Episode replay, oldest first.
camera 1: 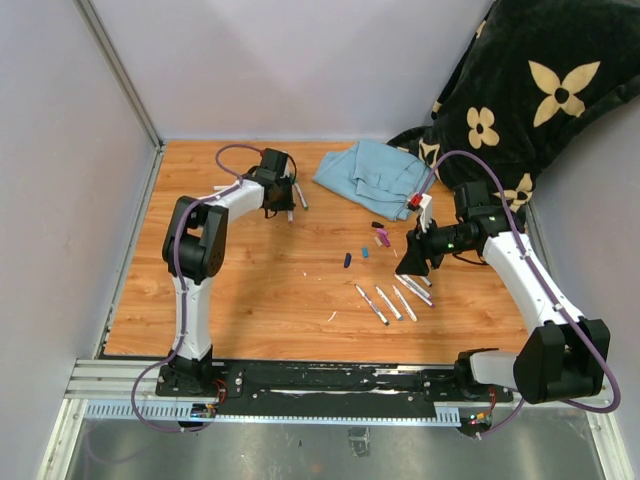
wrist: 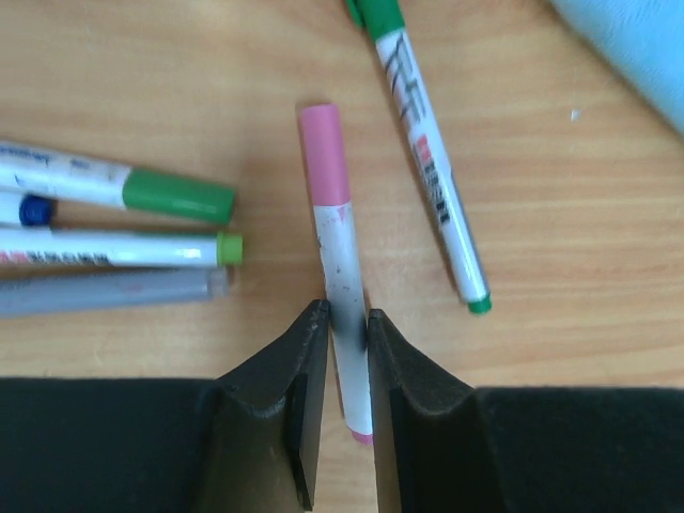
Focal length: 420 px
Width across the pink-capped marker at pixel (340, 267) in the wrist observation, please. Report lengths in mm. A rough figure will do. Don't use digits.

Twelve millimetres

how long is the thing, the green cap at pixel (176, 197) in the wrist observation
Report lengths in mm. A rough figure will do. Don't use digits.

Thirty-one millimetres

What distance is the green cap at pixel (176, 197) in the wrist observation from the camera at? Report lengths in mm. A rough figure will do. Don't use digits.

One hundred twenty-three millimetres

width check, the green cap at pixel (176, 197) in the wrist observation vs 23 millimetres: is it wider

No

